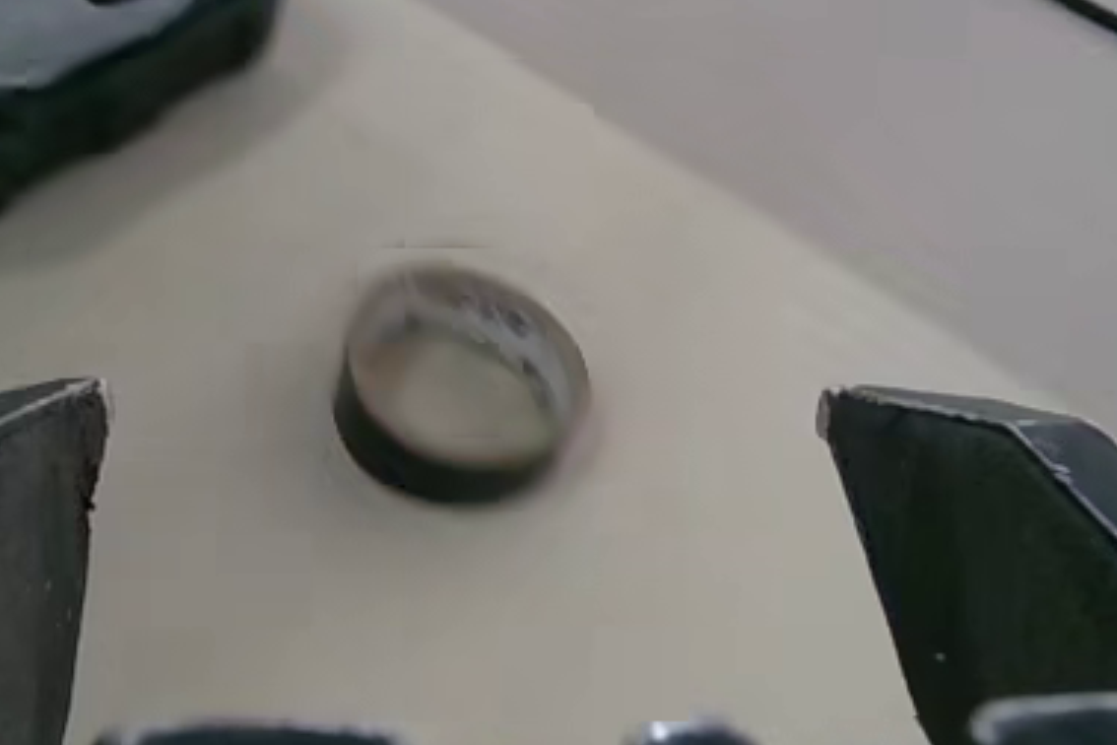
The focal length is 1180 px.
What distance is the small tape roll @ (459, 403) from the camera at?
~0.237 metres.
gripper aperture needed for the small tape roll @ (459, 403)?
~0.048 metres.
